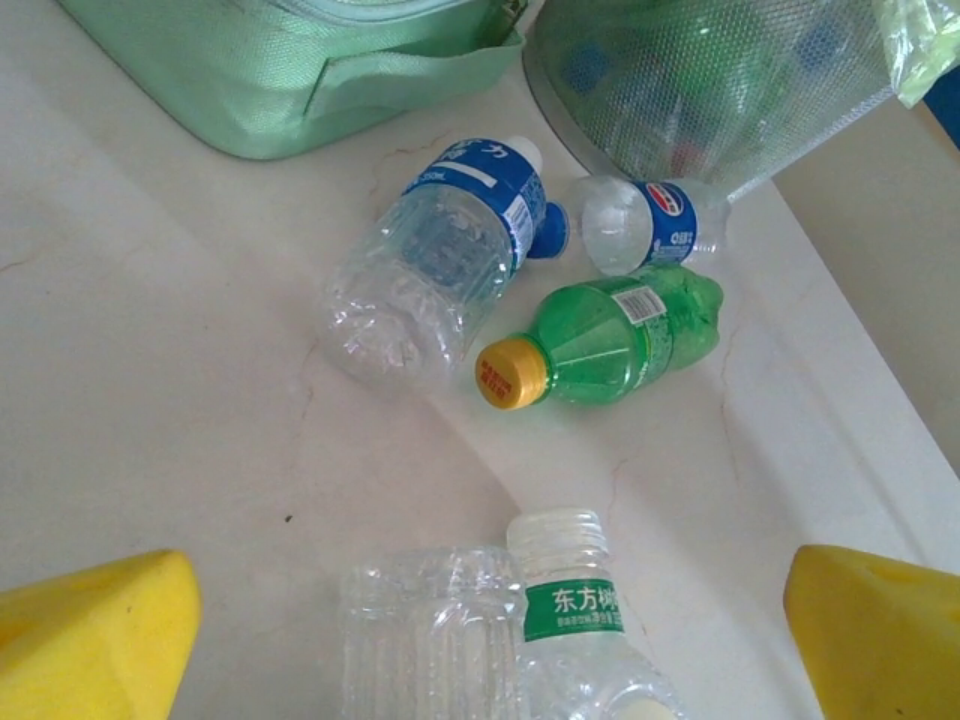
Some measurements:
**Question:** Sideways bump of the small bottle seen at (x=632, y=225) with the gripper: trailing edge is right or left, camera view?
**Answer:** Left.

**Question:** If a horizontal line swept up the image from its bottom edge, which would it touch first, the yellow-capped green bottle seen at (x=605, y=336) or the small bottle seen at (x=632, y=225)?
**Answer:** The yellow-capped green bottle.

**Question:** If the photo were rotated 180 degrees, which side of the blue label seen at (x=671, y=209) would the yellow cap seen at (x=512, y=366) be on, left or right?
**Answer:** Right.

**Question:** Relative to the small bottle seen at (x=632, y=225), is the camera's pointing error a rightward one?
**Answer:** No.

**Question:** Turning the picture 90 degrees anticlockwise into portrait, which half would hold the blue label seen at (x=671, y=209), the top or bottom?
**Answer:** Top.

